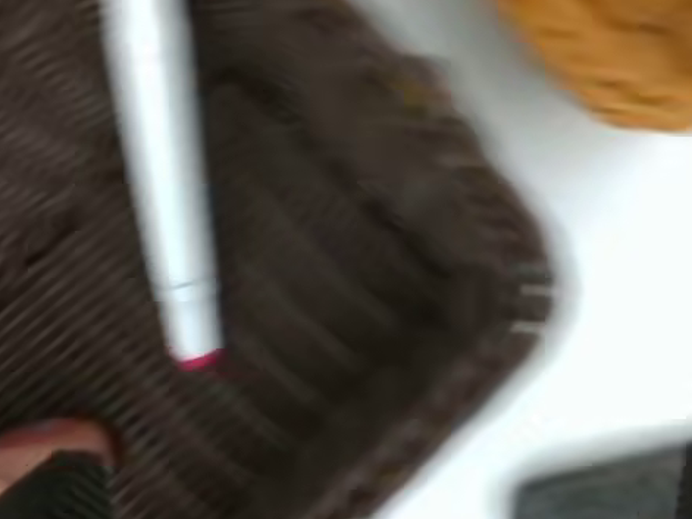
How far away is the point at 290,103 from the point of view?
1.034 ft

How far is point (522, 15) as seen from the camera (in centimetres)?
25.7

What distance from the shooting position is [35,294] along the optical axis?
358 millimetres

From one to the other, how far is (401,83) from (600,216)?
100 mm

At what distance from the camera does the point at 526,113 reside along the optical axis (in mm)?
315

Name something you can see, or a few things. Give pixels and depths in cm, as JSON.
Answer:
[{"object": "basket", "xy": [372, 268], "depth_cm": 33.0}, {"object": "marker", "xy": [159, 135], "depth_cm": 29.9}]

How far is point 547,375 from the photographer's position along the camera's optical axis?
31.9cm

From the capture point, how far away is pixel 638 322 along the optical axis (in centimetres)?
31.4

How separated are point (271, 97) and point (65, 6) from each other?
0.247 ft

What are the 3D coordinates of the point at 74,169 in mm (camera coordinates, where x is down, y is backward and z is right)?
(-34, -336, -101)

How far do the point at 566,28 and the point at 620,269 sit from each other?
0.327 ft

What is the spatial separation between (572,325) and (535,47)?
4.22 inches

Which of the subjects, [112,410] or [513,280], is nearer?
[513,280]

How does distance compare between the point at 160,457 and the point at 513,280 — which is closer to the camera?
the point at 513,280

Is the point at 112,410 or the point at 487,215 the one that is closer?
the point at 487,215

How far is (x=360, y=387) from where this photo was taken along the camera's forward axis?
12.99 inches

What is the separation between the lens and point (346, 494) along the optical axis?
0.27 m

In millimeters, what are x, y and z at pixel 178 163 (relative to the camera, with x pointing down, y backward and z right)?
(-33, -305, -57)
